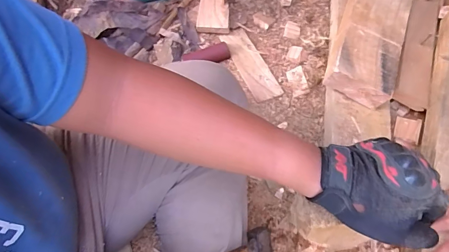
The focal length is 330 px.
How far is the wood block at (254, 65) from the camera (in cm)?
75.0
